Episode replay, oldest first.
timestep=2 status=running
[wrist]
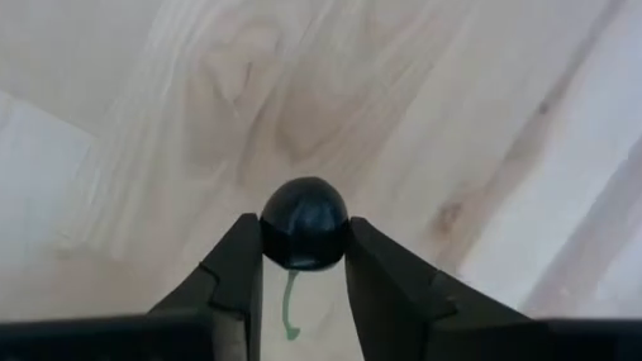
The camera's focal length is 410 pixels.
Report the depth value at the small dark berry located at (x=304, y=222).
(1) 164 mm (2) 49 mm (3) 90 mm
3
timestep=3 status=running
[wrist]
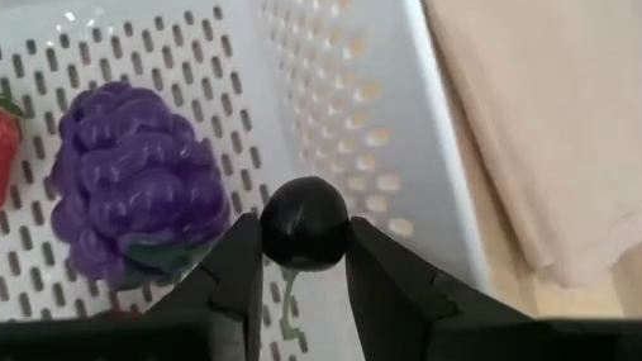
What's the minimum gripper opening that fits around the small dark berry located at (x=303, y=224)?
19 mm.
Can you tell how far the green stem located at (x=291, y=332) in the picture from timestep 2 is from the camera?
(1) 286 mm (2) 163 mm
2
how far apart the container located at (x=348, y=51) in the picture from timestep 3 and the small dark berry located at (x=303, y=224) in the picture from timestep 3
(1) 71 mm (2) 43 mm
2
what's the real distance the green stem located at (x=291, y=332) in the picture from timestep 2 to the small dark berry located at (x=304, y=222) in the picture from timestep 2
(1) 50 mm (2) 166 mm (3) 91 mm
3
